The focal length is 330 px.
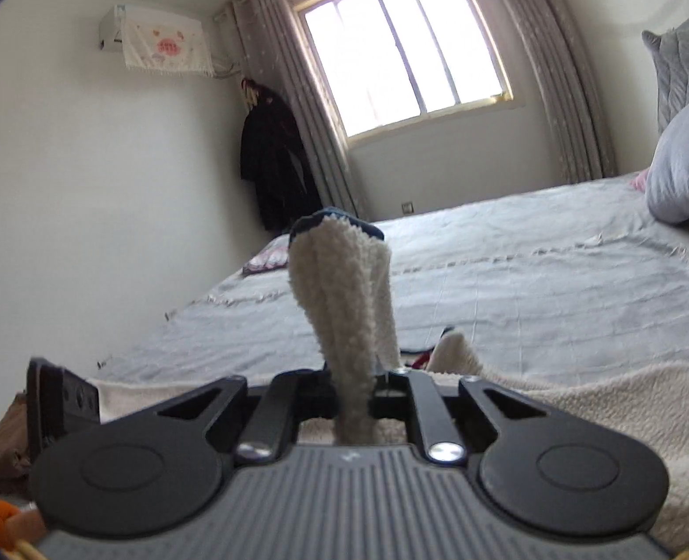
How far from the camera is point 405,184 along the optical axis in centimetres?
233.8

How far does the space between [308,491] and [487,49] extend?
2670 mm

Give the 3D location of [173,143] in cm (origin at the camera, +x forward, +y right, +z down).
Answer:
(176.3, -110.4, -87.4)

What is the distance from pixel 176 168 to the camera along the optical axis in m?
1.780

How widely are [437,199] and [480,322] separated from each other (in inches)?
78.12

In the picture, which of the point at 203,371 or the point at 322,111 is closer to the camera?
the point at 203,371

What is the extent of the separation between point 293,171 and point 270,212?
35.6cm

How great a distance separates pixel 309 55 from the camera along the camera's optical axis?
6.841ft

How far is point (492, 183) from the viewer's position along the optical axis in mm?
2085

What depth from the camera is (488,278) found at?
61.9 cm

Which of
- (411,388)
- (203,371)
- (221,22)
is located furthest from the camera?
(221,22)

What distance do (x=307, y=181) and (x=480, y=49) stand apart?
5.594 ft

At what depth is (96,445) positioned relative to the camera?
4.6 centimetres

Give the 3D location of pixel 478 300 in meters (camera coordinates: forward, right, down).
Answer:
(0.552, 0.241, 0.036)

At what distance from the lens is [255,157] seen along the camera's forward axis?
2.198m

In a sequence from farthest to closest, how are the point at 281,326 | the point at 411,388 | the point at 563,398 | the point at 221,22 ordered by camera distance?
the point at 221,22 > the point at 281,326 > the point at 563,398 > the point at 411,388

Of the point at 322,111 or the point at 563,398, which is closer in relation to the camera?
the point at 563,398

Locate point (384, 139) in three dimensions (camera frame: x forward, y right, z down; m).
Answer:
(2.262, 0.297, -1.047)

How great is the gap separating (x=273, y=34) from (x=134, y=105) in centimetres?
122.9

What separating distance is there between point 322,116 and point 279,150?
16.00 inches

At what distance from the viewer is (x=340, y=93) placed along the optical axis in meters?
2.314

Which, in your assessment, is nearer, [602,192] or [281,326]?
[281,326]

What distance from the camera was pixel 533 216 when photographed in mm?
881
